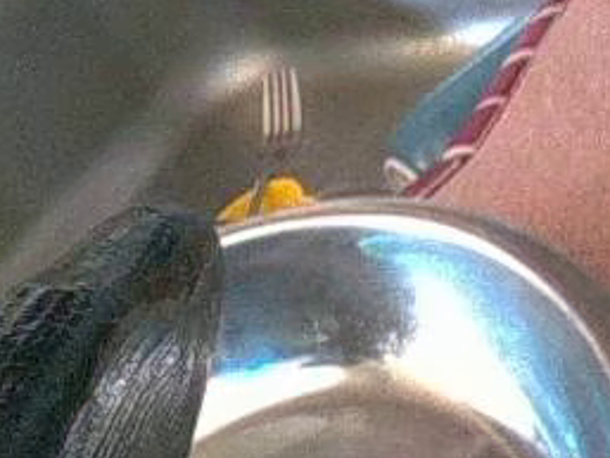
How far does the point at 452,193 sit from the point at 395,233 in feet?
0.164

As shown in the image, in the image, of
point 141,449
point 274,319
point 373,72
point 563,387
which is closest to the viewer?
point 141,449

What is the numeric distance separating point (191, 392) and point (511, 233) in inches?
3.18

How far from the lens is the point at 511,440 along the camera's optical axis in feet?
0.510

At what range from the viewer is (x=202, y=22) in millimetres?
623

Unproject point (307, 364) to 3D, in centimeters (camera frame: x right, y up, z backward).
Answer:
(0.1, -2.6, -18.7)

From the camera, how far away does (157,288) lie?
8.8 centimetres

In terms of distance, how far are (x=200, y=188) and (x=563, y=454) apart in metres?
0.460

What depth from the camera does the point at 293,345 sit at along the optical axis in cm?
18.7

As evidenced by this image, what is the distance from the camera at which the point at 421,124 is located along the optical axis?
1.336 ft

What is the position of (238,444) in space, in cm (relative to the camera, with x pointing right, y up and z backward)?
(-1.2, -4.0, -18.7)

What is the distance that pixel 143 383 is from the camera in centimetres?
8.4

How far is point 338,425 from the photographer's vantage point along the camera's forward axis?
178 mm

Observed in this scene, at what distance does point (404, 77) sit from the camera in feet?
1.810

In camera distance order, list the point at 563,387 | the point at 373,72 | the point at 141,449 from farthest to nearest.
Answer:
the point at 373,72
the point at 563,387
the point at 141,449

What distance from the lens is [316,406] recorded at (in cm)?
18.4

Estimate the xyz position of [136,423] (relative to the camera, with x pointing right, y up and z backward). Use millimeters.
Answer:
(-13, -16, -83)

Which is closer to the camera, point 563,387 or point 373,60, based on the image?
point 563,387

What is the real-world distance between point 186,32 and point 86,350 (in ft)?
1.868

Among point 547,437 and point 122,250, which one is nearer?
point 122,250

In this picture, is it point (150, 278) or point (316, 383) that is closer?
point (150, 278)

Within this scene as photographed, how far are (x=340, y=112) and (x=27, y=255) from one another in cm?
19.4

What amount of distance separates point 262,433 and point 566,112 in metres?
0.099
